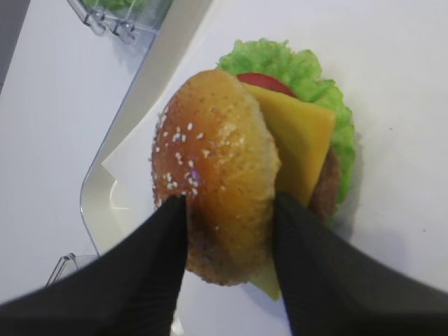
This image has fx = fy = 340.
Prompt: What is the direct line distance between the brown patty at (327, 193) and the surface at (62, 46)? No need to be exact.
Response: 40 cm

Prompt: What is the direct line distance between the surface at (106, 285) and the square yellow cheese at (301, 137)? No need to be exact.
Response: 10 cm

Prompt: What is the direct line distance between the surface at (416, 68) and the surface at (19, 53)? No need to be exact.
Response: 54 cm

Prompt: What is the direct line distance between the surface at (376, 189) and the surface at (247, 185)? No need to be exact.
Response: 10 cm

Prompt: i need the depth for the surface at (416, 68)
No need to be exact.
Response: 16 cm

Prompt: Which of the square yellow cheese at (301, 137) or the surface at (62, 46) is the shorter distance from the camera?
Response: the square yellow cheese at (301, 137)

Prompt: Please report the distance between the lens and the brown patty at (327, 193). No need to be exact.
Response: 15 cm

